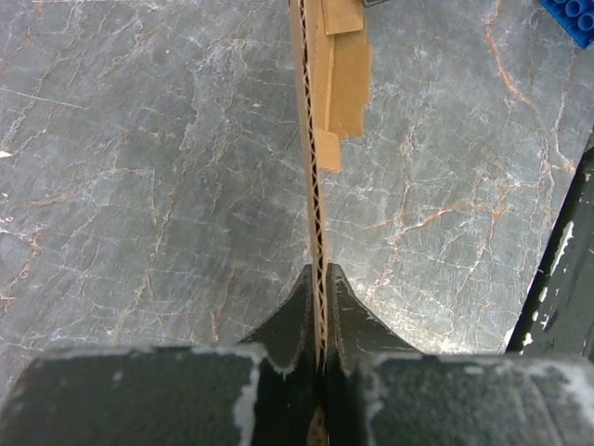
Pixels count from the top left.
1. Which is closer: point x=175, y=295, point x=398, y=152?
point x=175, y=295
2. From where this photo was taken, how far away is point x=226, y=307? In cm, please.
roughly 24.0 centimetres
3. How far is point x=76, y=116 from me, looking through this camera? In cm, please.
roughly 26.8 centimetres
